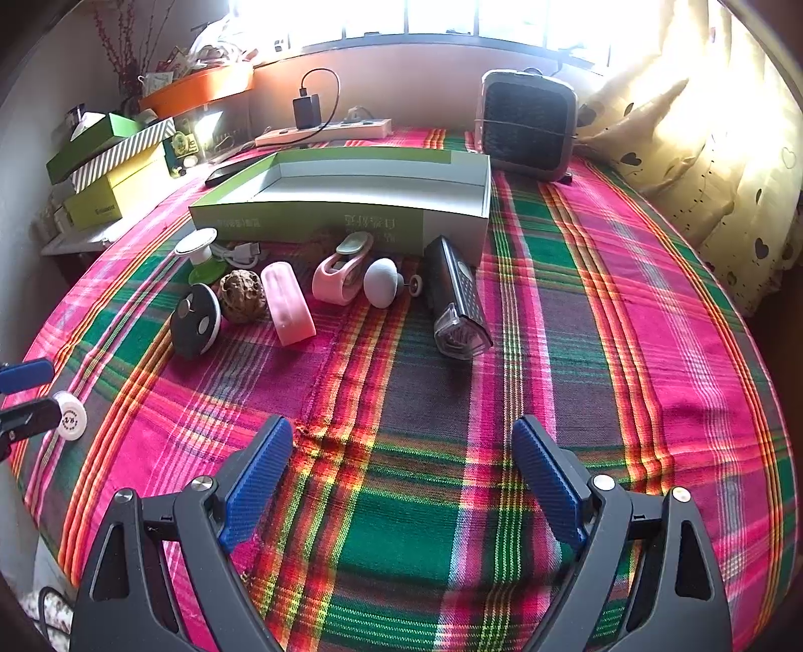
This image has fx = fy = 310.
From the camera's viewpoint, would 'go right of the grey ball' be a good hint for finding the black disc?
No
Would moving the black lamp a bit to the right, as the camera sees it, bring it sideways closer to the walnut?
No
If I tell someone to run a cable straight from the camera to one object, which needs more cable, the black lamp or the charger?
The charger
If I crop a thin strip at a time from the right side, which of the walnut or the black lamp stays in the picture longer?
The walnut
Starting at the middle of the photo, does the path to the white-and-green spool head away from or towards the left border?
Towards
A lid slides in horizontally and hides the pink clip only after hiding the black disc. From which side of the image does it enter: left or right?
Left
